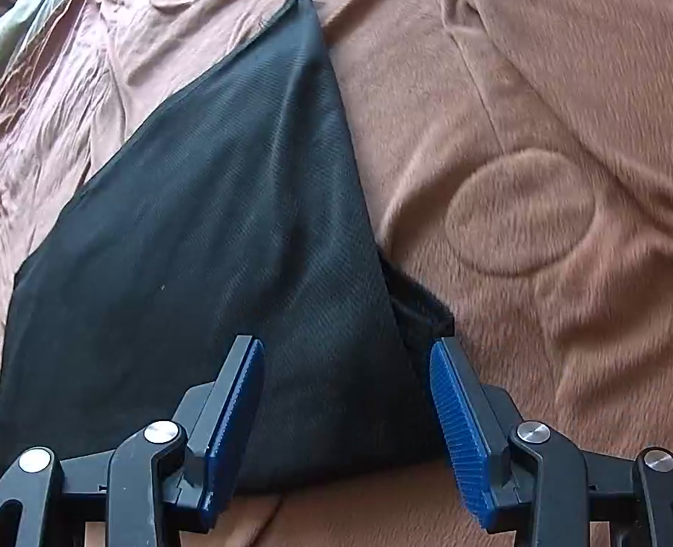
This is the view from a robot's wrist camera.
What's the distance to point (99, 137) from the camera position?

It's about 41.7 centimetres away.

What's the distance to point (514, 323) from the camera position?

It's about 13.7 centimetres away.

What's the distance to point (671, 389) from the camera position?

It's about 10.2 centimetres away.

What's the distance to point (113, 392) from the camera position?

It's about 24.4 centimetres away.

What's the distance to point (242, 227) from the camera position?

It's about 21.0 centimetres away.

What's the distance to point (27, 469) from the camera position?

It's about 6.2 centimetres away.

